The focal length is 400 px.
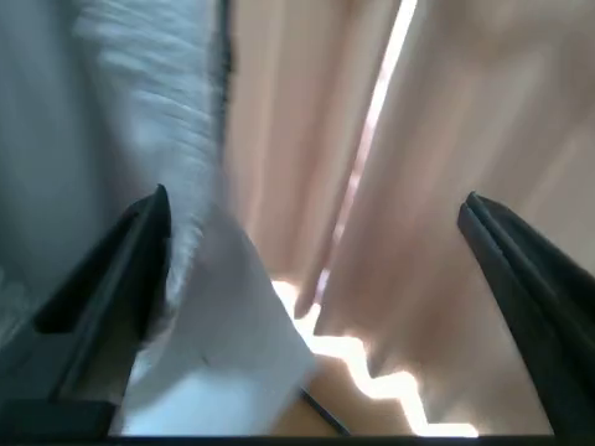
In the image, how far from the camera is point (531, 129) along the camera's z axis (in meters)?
0.554

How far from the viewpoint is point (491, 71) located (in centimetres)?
53.8

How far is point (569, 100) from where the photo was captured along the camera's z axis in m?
0.509

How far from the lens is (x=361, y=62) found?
634 mm

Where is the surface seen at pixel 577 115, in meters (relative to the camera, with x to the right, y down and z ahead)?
(0.355, -0.136, 0.514)

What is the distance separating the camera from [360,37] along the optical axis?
0.609 m

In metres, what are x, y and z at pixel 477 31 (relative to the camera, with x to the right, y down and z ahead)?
(0.231, -0.246, 0.518)

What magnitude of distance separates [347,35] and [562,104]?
0.308 meters

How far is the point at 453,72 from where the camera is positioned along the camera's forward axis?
56.2 cm

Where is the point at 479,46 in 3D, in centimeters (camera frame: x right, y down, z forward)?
(23.7, -23.1, 52.8)

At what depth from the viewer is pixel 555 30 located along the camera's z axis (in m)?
0.476

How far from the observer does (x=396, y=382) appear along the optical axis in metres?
1.038

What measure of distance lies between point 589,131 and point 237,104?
2.025 ft

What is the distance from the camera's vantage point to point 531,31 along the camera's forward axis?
48.9 centimetres

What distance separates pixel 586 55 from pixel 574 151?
12.6cm
